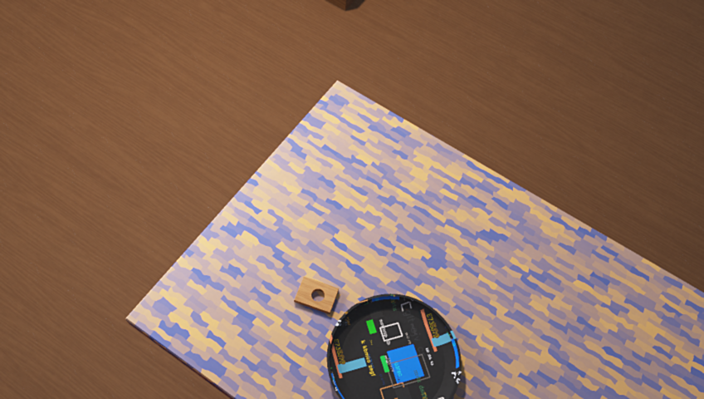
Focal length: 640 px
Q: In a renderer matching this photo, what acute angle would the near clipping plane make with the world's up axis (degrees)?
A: 61
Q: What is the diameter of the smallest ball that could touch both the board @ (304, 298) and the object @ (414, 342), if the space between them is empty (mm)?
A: 22
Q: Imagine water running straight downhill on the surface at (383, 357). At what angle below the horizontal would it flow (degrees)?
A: 0
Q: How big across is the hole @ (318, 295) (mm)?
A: 22
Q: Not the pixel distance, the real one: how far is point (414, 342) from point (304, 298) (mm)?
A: 187
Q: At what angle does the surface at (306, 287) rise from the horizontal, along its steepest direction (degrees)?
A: 0
